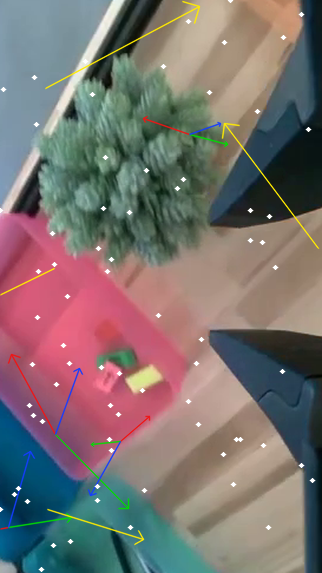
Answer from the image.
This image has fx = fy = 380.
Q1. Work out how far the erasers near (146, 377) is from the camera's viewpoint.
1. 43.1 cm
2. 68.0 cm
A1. 1

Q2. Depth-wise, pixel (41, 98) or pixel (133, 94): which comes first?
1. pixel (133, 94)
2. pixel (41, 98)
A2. 1

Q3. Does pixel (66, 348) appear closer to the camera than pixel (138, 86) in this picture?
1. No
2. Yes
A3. 1

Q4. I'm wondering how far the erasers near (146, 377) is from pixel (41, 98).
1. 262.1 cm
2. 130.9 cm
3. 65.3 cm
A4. 2

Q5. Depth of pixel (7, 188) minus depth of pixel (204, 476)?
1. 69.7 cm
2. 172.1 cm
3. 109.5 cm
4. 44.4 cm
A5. 3

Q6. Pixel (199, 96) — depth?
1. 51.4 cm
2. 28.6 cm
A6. 2

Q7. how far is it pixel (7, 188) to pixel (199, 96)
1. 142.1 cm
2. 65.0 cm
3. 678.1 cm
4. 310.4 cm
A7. 1

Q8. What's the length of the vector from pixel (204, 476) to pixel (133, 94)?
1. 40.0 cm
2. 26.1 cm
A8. 1

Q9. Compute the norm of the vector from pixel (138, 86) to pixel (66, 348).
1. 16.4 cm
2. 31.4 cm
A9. 2

